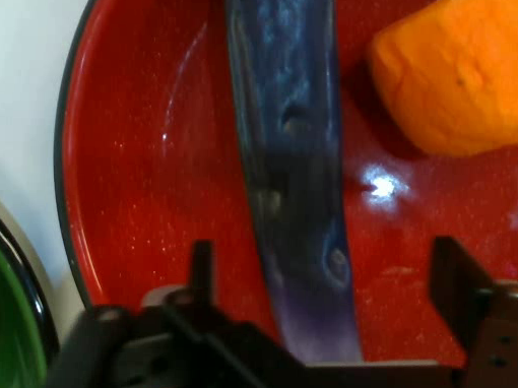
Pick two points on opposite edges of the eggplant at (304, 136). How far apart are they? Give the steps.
True size ≈ 3.4 cm
Edges: (239, 142), (341, 134)
Size in the image = √((341 - 239)² + (142 - 134)²) = 102 px
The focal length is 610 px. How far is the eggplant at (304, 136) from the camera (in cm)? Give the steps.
Depth = focal length · true size / size in the image = 610 · 3.4 / 102 = 20.3 cm
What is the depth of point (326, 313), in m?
0.20
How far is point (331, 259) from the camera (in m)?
0.20
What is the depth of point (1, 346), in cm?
23.2
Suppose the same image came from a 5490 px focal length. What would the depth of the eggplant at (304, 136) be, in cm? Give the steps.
Depth = focal length · true size / size in the image = 5490 · 3.4 / 102 = 183.0 cm
